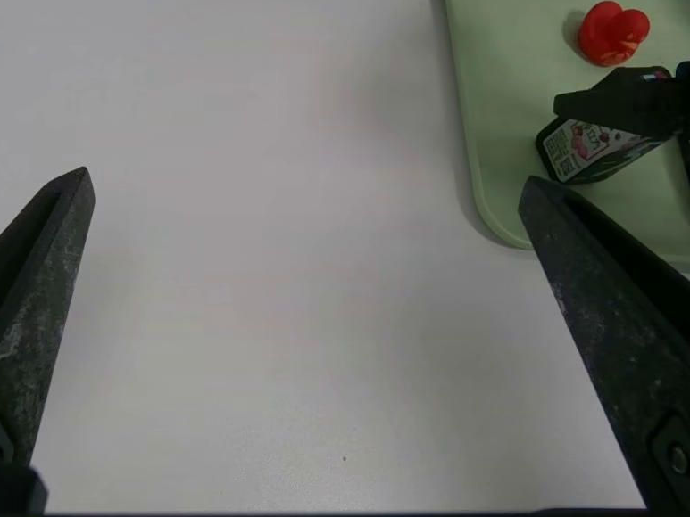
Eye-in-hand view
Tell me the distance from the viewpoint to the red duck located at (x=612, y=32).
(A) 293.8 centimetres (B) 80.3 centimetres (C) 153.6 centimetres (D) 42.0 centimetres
D
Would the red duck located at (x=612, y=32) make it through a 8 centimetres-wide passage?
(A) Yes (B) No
A
